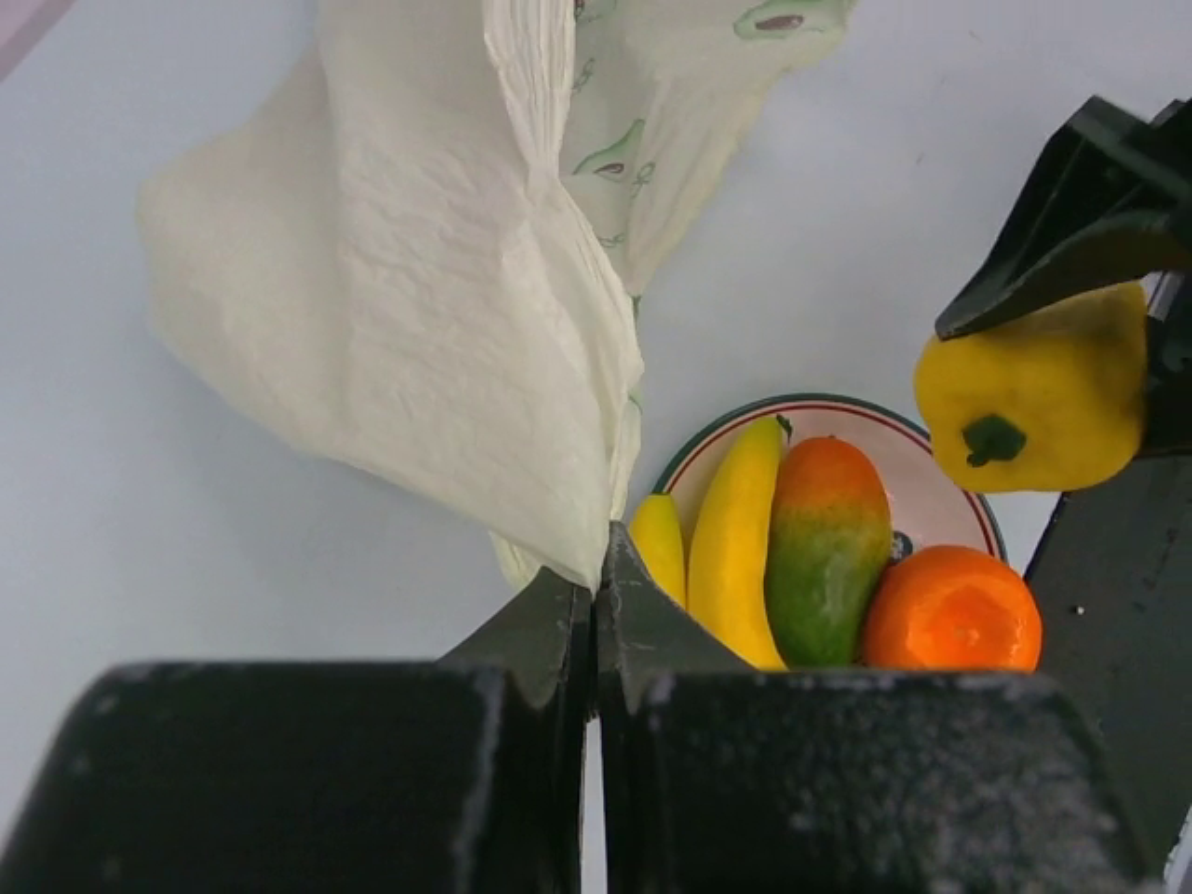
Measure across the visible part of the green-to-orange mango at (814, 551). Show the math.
Physical size ≈ 5.6 cm
Edges: (769, 547), (886, 559)
Apparent size = √((886 - 769)² + (559 - 547)²) = 118 px
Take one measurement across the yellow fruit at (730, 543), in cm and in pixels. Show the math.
Physical size ≈ 3.4 cm
Edges: (691, 543), (766, 543)
Apparent size = 766 - 691 = 75 px
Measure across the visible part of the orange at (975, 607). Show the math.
Physical size ≈ 7.5 cm
Edges: (873, 606), (1036, 609)
Apparent size = √((1036 - 873)² + (609 - 606)²) = 163 px
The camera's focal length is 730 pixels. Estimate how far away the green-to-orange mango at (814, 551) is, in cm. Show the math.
Distance = focal length · physical size / apparent size = 730 · 5.6 / 118 = 34.6 cm
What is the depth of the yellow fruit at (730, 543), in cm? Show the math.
Distance = focal length · physical size / apparent size = 730 · 3.4 / 75 = 33.1 cm
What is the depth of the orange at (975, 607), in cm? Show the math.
Distance = focal length · physical size / apparent size = 730 · 7.5 / 163 = 33.6 cm
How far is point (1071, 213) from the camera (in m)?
0.229
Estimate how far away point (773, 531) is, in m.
0.354
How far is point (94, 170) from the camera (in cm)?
44.7
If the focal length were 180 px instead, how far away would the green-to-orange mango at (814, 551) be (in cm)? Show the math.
Distance = focal length · physical size / apparent size = 180 · 5.6 / 118 = 8.5 cm
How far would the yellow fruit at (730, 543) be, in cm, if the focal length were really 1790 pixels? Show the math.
Distance = focal length · physical size / apparent size = 1790 · 3.4 / 75 = 81.1 cm
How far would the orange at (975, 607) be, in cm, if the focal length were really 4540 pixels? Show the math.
Distance = focal length · physical size / apparent size = 4540 · 7.5 / 163 = 208.9 cm
